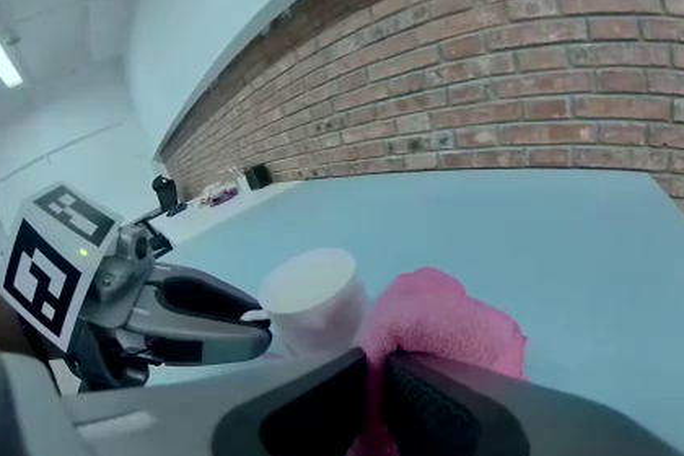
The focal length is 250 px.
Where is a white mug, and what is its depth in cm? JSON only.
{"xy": [315, 300], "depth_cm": 16.0}
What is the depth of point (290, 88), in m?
0.864
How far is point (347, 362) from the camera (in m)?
0.091
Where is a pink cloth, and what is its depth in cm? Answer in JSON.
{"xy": [427, 311], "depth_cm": 10.3}
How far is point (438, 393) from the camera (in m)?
0.069
